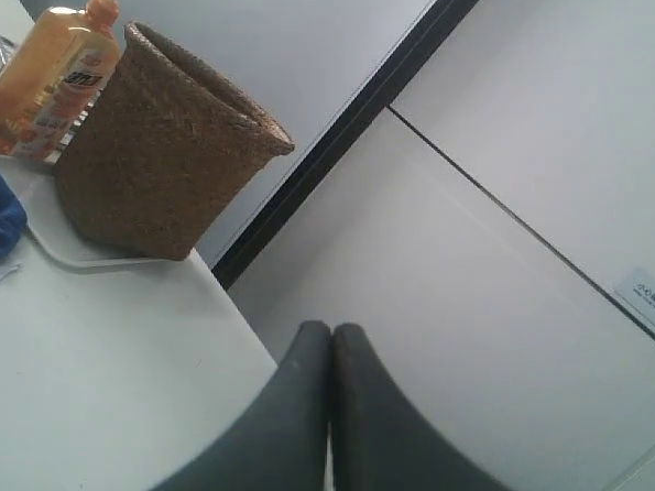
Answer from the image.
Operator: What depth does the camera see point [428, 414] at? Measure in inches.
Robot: It's 44.0 inches away.
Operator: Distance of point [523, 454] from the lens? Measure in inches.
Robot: The camera is 40.2 inches from point [523, 454].
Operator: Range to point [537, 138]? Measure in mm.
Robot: Somewhere near 1079 millimeters.
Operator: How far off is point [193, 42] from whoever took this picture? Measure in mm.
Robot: 1451 millimeters, roughly.
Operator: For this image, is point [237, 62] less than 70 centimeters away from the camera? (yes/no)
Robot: no
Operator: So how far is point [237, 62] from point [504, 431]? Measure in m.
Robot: About 1.037 meters.
